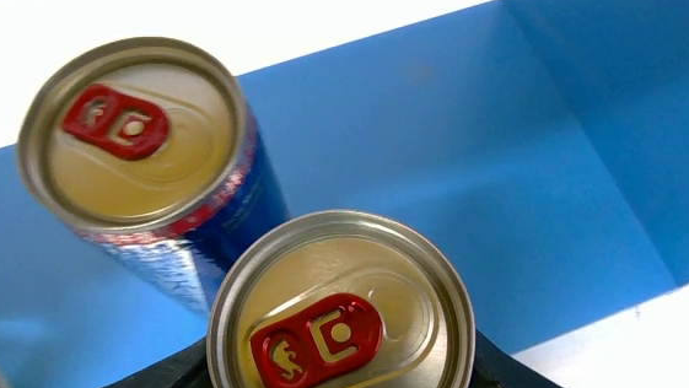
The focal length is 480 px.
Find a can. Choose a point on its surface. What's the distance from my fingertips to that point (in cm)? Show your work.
Where the fingertips would meet: pixel (351, 320), depth: about 14.9 cm
Can: pixel (340, 341), depth: about 9.6 cm
Ahead = object depth - fingertip depth = 9.6 - 14.9 = -5.3 cm
Right of the fingertips: about 0.0 cm
Down from the fingertips: about -0.2 cm
Distance = sqrt(ahead^2 + right^2 + down^2) = sqrt((-5.3)^2 + 0.0^2 + (-0.2)^2) = 5.3 cm
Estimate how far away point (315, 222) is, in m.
0.10
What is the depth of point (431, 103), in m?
0.27
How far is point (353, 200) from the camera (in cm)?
25.0
